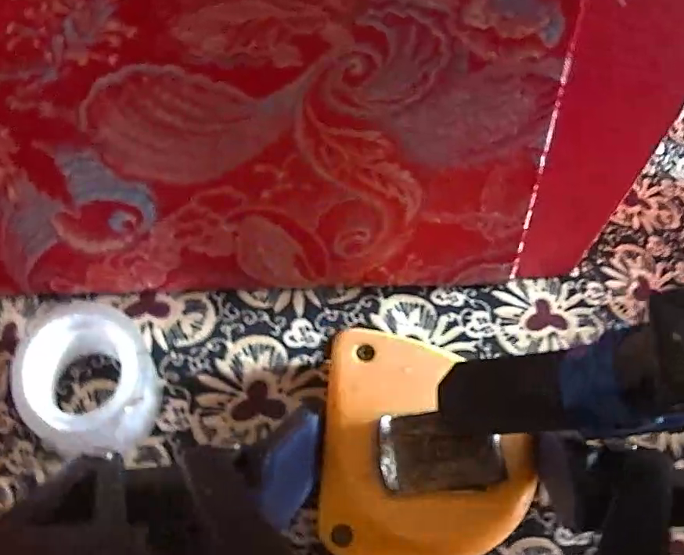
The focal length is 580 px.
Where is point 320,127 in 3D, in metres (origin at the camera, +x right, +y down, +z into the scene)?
(-0.006, -0.034, 0.130)

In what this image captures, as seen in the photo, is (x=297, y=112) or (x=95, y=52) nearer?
(x=95, y=52)

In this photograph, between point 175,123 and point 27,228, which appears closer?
point 175,123

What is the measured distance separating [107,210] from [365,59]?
0.258 feet

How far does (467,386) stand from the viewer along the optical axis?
4.92 inches

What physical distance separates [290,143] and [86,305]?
78 millimetres

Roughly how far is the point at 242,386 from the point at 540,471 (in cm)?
8.8

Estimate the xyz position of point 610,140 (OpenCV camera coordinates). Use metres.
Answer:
(0.071, -0.038, 0.142)

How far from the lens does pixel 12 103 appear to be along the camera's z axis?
0.111 metres

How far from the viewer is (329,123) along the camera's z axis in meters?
0.130

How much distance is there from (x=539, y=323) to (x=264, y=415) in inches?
3.80

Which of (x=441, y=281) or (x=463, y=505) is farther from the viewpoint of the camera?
(x=441, y=281)

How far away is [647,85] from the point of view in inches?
4.93

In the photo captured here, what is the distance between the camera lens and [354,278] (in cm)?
18.5

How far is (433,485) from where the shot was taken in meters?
0.132

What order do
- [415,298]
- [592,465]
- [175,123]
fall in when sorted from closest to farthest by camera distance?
[592,465] → [175,123] → [415,298]

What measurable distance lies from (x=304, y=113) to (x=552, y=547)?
134mm

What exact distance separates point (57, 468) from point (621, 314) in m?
0.196

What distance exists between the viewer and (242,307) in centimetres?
18.3

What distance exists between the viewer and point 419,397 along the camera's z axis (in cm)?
14.5

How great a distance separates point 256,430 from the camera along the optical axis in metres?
0.162

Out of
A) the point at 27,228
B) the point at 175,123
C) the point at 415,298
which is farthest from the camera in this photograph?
the point at 415,298

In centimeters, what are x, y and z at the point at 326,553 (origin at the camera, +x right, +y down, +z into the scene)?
(-0.6, 6.9, 13.7)
